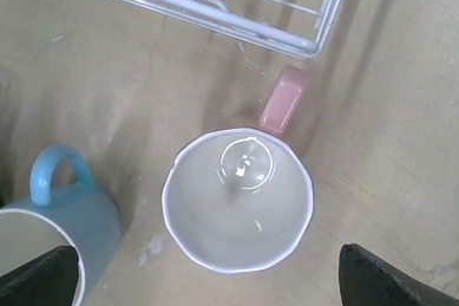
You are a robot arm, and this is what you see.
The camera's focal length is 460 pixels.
Operator: Drawing a vertical divider line midway between the pale pink mug at [238, 189] and the light blue mug at [76, 215], which side of it is the pale pink mug at [238, 189] on, left or right?
Robot: Right
Operator: If the image is turned a quarter turn clockwise, does the pale pink mug at [238, 189] end up higher or lower than the light blue mug at [76, 215]?
Robot: Lower
